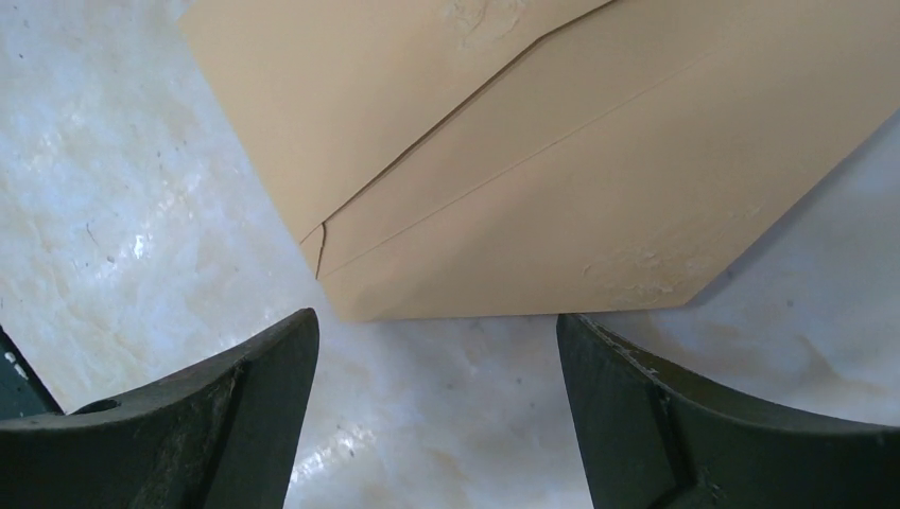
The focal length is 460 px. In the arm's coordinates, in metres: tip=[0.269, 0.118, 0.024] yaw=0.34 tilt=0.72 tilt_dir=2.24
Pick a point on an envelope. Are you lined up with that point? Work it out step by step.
Envelope: at (530, 156)
Spot straight below the gripper: (449, 309)
Gap right in the image ≈ 0.026 m
Gap up in the image ≈ 0.052 m
Image right, in the arm's axes = (cos(yaw), sin(yaw)) = (cos(0.34), sin(0.34)) = (0.943, 0.333)
Image up, in the arm's axes = (-sin(yaw), cos(yaw)) = (-0.333, 0.943)
Move = gap right × image right + gap up × image up = 0.026 × (0.943, 0.333) + 0.052 × (-0.333, 0.943) = (0.007, 0.058) m
Target = tip + move = (0.269, 0.118) + (0.007, 0.058) = (0.276, 0.176) m
Distance to move = √(0.007² + 0.058²) = 0.058 m
Lined up (within 0.02 m)? 0.058 ≥ 0.02, so no
